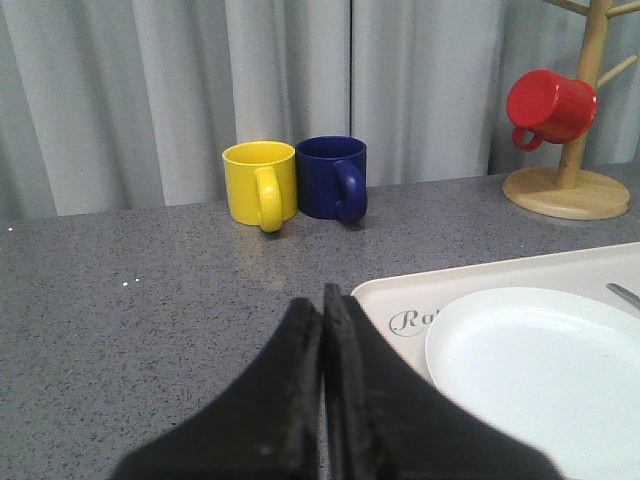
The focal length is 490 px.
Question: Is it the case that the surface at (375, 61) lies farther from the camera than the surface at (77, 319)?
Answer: Yes.

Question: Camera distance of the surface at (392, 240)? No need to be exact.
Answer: 55 centimetres.

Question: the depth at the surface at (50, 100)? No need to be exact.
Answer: 58 centimetres.

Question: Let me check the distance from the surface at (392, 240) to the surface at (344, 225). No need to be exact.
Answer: 7 centimetres.

